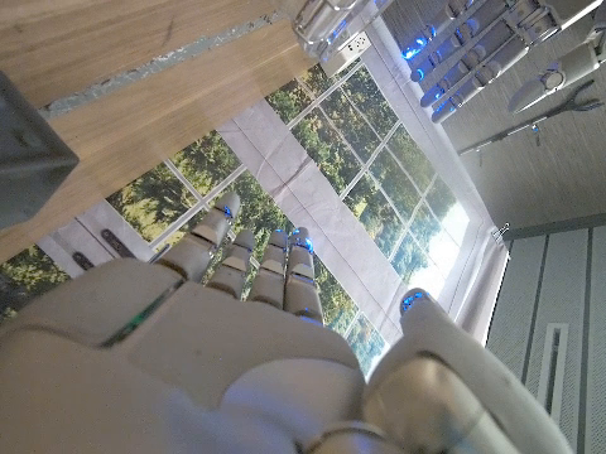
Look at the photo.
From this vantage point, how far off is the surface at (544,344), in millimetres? 1390 mm.
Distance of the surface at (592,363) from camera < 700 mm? Nope.
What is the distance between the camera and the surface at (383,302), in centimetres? 70.8 cm.
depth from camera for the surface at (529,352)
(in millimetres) 1402 mm.
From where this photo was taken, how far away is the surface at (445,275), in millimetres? 871 mm.
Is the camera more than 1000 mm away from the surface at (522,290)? Yep.
